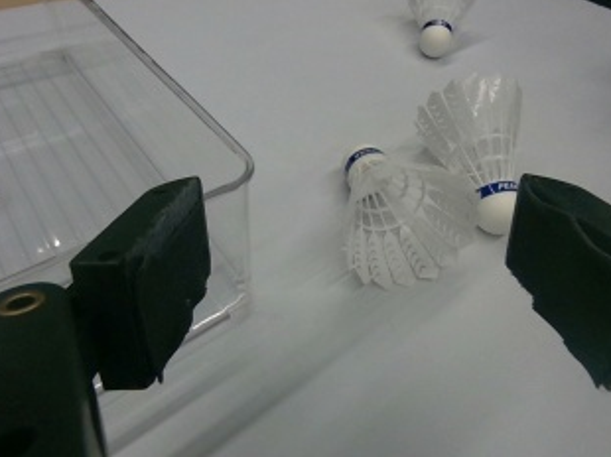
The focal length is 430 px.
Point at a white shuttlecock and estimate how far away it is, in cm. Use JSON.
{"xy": [470, 117], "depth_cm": 22.6}
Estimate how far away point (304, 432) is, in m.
0.16
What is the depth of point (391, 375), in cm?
17.4
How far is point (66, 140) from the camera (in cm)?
24.3
